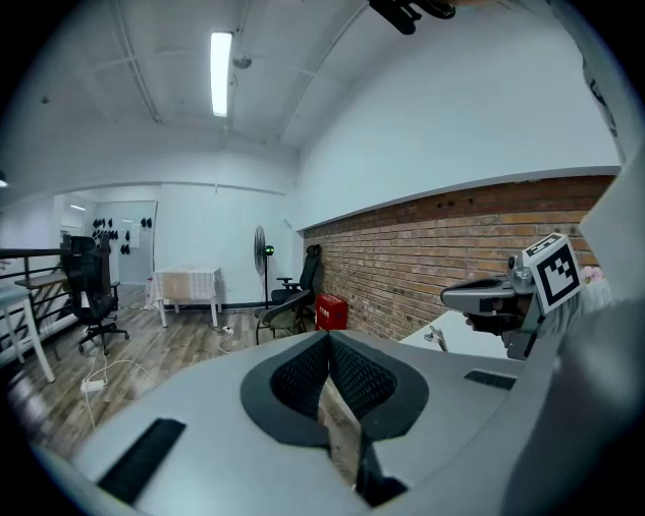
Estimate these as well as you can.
- Are the camera and the spot at 382,229 less than 2 m apart? Answer yes or no.
- yes
- Figure out the depth difference between the spot at 248,210 and the closer spot at 333,132
- 0.82 m, approximately.
- the depth at the spot at 206,176?
- Approximately 2.03 m.
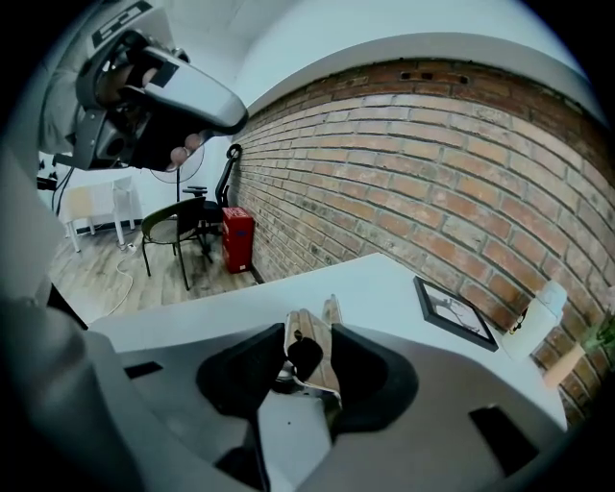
- Are the camera and the spot at 208,248 less than 3.3 m apart? Answer yes or no.
- yes
- Figure out the depth difference between the spot at 232,213 and the closer spot at 372,189
- 0.67 m, approximately.
- the depth at the spot at 429,174?
- Approximately 0.29 m.
